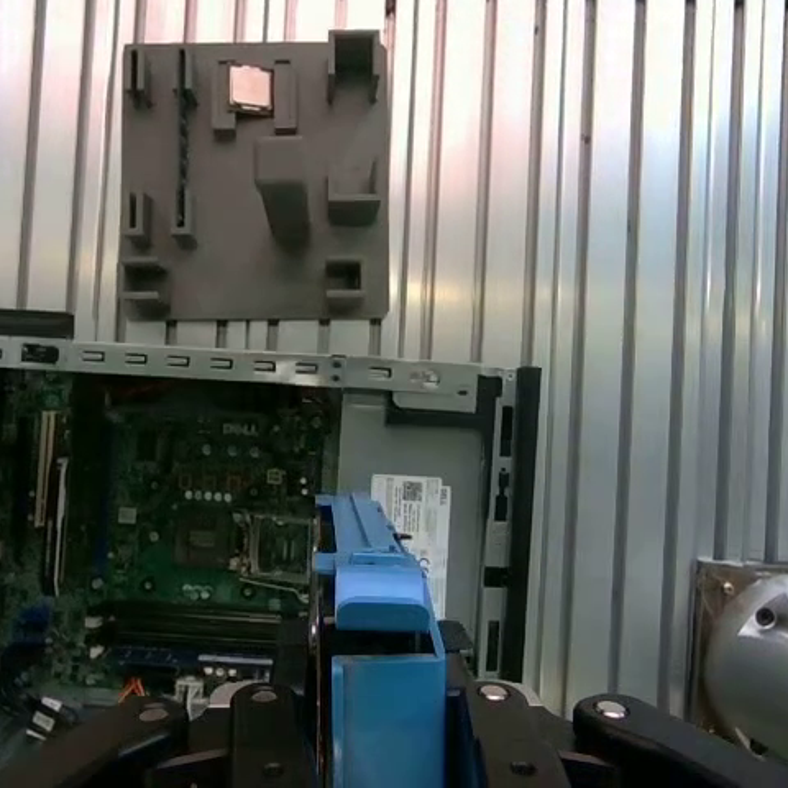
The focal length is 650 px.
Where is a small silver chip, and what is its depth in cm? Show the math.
Position in the image: (250, 81)
Endpoints: (251, 66), (251, 112)
Span in pixels = 112 − 66 = 46 px
True span ≈ 3.6 cm
Depth = focal length × true span / span in pixels = 650 × 3.6 / 46 = 50.9 cm
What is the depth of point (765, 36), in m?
0.52
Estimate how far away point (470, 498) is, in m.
0.35
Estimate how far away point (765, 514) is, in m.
0.51
